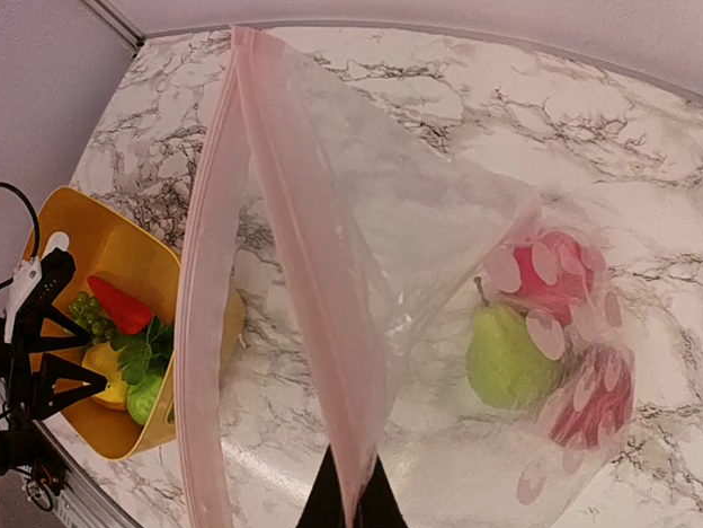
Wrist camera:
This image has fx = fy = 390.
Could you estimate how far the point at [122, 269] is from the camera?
About 45.5 cm.
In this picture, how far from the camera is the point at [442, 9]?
About 39.5 cm.
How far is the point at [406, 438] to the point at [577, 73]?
About 41.6 cm.
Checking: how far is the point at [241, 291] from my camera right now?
About 39.8 cm.
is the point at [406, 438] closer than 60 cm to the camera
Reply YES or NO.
YES.
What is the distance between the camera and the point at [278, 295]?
About 38.5 cm.
